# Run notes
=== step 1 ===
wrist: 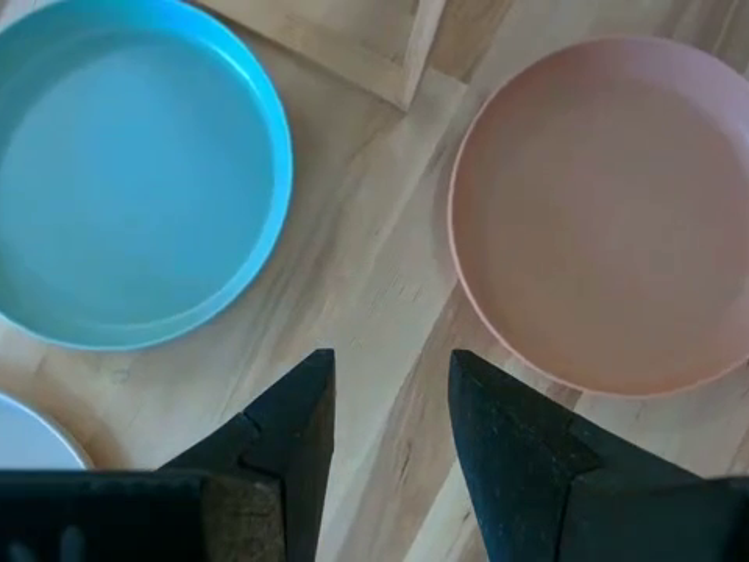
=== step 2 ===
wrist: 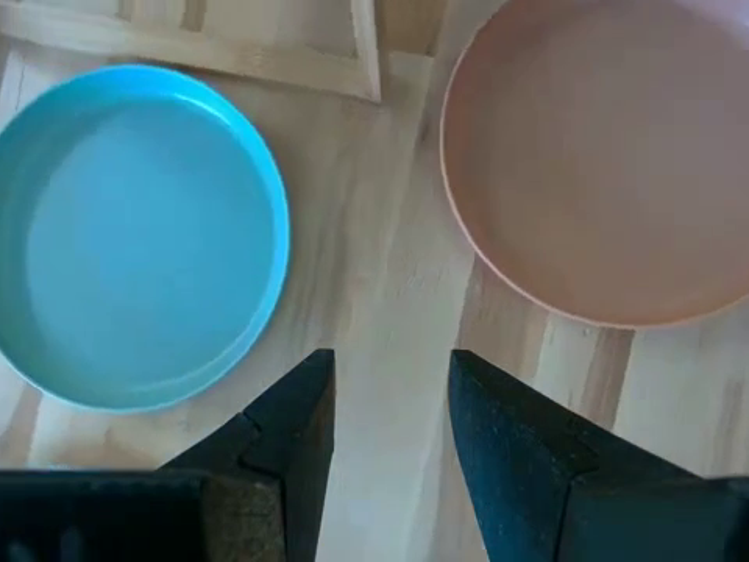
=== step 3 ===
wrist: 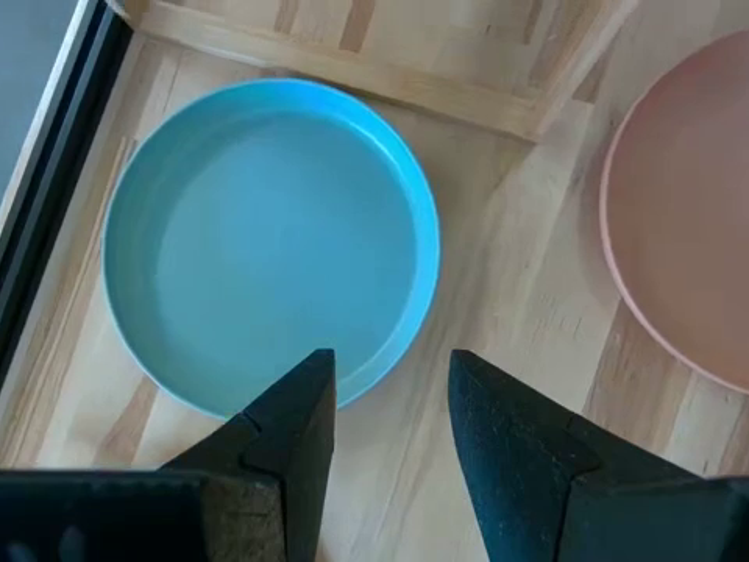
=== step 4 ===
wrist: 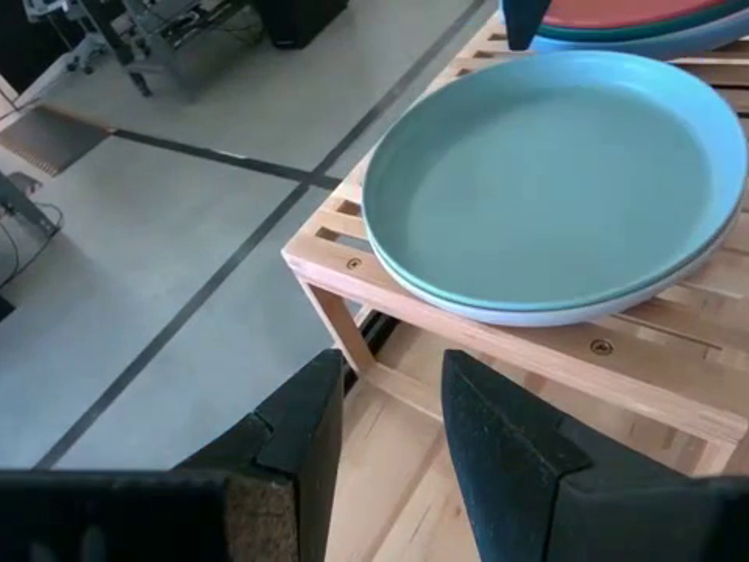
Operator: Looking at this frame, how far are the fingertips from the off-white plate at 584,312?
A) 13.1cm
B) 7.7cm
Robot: A
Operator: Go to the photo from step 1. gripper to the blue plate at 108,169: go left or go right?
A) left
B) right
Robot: A
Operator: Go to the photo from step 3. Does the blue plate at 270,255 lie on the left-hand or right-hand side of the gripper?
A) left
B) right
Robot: A
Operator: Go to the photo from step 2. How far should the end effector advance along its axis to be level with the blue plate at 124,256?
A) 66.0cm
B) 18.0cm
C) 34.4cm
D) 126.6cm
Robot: B
